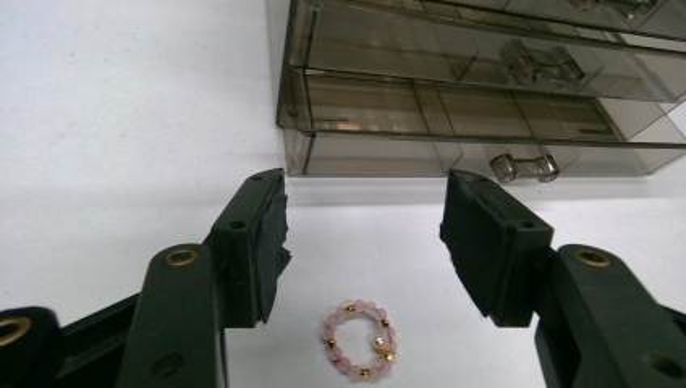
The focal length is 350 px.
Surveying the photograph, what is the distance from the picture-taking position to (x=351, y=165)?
0.165 m

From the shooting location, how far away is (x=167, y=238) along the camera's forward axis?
0.132m

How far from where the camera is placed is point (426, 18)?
13.2 centimetres

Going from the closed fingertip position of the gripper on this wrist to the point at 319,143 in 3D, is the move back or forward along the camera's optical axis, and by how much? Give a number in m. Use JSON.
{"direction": "forward", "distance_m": 0.032}

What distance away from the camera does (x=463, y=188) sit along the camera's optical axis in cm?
9.4

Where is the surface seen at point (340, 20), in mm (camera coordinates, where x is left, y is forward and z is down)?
(1, 128, -64)

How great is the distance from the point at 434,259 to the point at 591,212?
4.22 inches

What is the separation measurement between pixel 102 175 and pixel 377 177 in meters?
0.117

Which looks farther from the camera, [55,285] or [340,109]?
[340,109]

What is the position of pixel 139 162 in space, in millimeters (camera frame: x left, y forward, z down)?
(85, 146, -13)

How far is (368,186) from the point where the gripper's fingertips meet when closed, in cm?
5.4

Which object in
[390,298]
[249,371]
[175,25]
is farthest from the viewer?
[175,25]

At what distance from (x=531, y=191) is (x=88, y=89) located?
0.740 ft

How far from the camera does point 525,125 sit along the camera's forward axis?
0.683ft

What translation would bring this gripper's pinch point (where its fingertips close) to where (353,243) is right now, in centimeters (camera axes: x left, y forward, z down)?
(0.5, 3.5, 1.3)

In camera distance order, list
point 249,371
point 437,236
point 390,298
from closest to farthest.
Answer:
point 249,371
point 390,298
point 437,236

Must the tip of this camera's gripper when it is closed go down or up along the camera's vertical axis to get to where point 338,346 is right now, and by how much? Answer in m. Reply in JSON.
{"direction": "down", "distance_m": 0.047}

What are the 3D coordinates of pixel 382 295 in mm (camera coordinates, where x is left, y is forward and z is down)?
(-16, 140, 40)

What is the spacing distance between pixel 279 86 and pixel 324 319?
0.323 feet

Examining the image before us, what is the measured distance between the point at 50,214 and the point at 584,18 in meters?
0.221

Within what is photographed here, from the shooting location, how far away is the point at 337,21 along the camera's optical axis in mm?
129

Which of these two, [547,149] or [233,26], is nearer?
[547,149]

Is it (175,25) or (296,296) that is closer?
(296,296)

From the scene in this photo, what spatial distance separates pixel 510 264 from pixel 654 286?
0.162m

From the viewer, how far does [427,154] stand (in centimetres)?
16.7

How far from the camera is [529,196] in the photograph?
0.617ft

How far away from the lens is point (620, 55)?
0.164 meters
